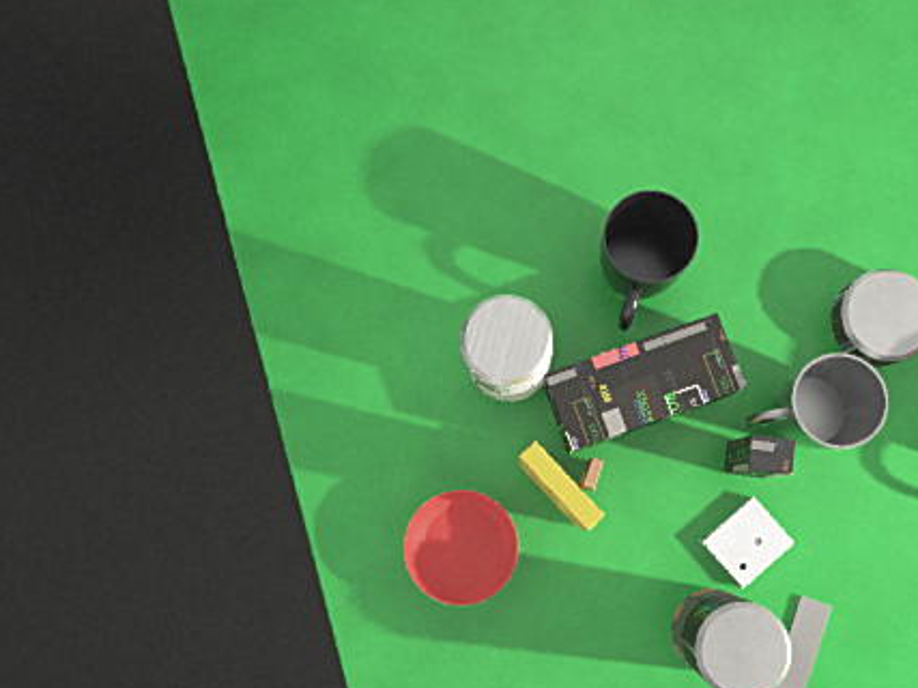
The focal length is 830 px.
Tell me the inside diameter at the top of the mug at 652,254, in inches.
3

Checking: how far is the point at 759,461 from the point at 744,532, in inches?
4

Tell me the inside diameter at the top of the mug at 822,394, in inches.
3

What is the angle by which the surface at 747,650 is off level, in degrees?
0

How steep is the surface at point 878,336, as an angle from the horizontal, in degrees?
0

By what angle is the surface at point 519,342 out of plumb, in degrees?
90

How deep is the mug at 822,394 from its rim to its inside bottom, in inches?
3

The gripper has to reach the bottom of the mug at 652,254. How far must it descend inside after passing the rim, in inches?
3

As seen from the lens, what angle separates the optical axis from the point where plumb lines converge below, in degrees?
12

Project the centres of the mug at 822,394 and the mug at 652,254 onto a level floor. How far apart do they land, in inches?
8

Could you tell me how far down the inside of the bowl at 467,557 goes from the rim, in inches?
1

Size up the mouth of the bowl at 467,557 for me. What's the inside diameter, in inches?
4

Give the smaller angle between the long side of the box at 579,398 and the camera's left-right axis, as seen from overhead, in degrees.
19

